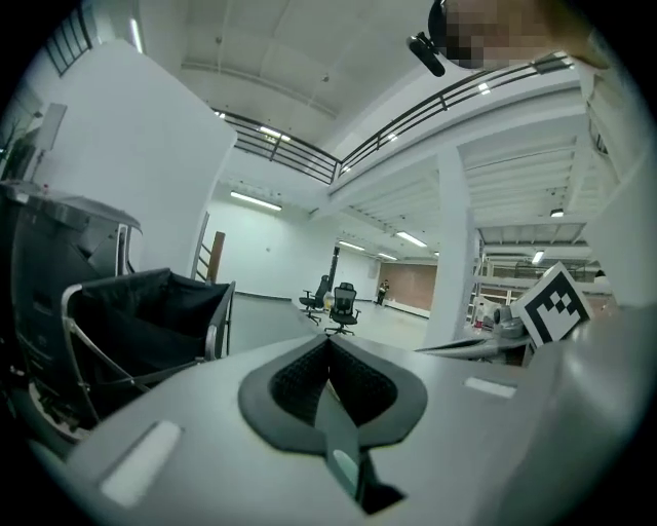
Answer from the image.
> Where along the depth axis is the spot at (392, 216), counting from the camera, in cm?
354.5 centimetres
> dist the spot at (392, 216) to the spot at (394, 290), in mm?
2918 millimetres
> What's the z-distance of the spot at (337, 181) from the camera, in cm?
285.9 centimetres
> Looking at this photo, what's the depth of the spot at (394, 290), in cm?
531.5 centimetres
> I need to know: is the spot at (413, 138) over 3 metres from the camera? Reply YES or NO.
NO
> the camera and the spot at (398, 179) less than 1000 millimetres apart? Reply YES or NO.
NO
